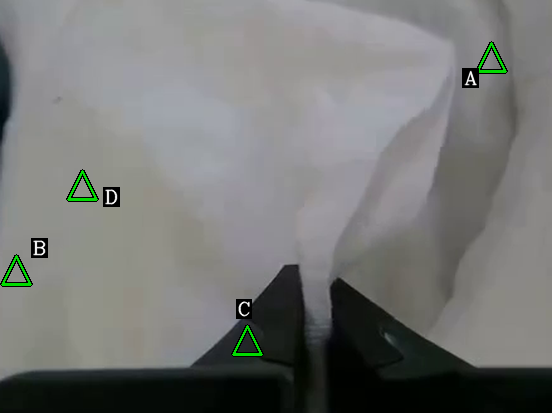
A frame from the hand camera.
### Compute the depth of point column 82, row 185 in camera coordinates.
Point column 82, row 185 sits 16.2 cm from the camera.

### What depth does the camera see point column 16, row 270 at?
The camera sees point column 16, row 270 at a depth of 16.3 cm.

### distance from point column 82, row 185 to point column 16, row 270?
The direct distance between point column 82, row 185 and point column 16, row 270 works out to 4.5 cm.

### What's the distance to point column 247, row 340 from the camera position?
The estimated depth of point column 247, row 340 from the camera is 6.6 cm.

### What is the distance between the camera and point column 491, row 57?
The camera is separated from point column 491, row 57 by 15.7 cm.

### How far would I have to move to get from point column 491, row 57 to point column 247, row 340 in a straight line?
The real-world distance between point column 491, row 57 and point column 247, row 340 is approximately 14.9 cm.

